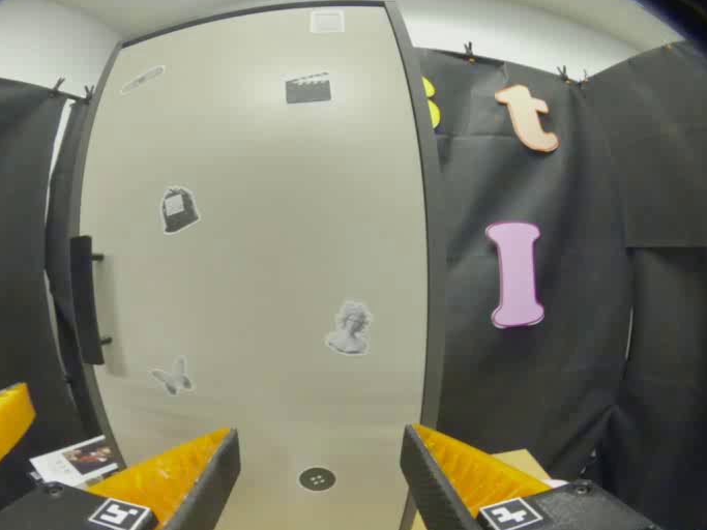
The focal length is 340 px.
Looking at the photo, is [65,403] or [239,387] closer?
[239,387]

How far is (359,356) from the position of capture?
0.885 ft

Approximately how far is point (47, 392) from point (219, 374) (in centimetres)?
90.6

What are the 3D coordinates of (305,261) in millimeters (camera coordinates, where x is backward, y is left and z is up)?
(-273, 39, 4)

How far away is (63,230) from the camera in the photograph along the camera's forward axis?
2.694 ft

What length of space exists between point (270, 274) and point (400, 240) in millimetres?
113

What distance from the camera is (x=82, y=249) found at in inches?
9.25

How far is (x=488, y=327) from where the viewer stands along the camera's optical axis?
88.8 cm

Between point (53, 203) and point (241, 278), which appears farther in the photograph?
point (53, 203)

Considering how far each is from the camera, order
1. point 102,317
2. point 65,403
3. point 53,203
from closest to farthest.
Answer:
point 102,317, point 65,403, point 53,203

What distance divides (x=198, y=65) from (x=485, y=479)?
45.6 cm

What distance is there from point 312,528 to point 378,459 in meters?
0.143

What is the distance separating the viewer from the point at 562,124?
874 millimetres

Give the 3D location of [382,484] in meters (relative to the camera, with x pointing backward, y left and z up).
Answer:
(-0.263, -0.037, -0.246)

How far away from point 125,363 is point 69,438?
88.7cm

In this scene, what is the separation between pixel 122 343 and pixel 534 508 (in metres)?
0.354

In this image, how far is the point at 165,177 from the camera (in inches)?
10.89

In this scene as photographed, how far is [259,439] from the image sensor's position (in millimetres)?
266

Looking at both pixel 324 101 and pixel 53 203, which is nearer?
pixel 324 101

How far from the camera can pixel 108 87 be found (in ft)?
0.954

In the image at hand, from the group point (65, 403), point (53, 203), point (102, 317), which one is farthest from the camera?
point (53, 203)

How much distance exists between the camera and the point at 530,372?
34.35 inches

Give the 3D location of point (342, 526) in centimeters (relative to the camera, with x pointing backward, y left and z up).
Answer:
(-26.1, 0.1, -32.6)
